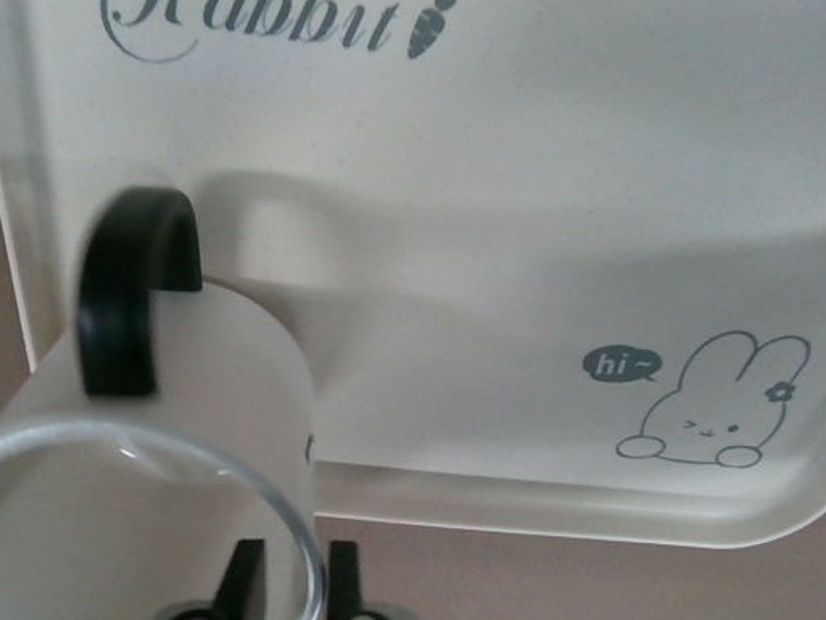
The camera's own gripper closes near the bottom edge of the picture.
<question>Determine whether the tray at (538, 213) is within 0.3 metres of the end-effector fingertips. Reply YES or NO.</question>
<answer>YES</answer>
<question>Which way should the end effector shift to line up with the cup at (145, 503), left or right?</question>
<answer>left</answer>
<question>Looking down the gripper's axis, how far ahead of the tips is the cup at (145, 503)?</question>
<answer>4.3 centimetres</answer>
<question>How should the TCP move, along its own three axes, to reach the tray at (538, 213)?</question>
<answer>7.0 centimetres to the right, then 10.4 centimetres up, then 2.8 centimetres forward</answer>
